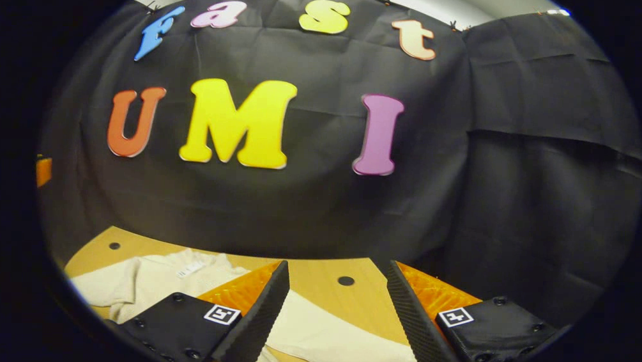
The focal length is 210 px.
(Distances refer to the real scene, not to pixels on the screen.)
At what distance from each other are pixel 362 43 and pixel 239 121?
58.9 cm

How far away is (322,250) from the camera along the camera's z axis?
2.483 ft

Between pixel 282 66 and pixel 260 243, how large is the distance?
0.722m

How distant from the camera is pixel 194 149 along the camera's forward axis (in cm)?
58.8

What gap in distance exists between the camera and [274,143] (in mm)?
634

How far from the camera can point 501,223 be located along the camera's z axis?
0.531 m

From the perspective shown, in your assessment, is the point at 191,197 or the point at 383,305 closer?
the point at 383,305

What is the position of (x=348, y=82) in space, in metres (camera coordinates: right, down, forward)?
(0.092, -0.404, 0.654)

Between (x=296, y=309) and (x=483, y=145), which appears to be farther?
(x=483, y=145)

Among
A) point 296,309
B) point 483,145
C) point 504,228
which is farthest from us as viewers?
point 483,145

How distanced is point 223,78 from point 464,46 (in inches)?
48.04

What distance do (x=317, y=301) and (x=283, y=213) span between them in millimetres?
349

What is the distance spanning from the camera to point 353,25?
62.0cm

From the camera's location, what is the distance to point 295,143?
64.9cm

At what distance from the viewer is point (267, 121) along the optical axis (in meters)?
0.616

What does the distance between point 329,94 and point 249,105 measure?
27.2 cm

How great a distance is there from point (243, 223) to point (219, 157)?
271 mm

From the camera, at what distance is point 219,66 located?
0.554 metres

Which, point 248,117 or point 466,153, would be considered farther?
point 466,153

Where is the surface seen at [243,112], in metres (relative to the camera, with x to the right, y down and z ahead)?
(-0.256, -0.246, 0.594)

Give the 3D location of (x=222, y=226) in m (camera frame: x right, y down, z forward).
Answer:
(-0.358, 0.182, 0.662)

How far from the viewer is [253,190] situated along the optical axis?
65.4 cm

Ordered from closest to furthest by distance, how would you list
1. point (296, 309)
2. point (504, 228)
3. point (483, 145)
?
point (296, 309), point (504, 228), point (483, 145)
